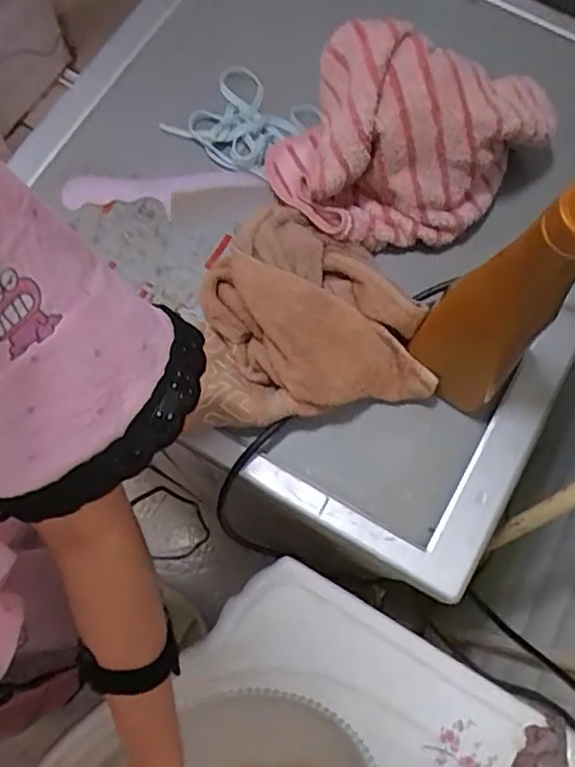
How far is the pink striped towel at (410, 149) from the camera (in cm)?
53.1
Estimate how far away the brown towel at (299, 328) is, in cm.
52.7
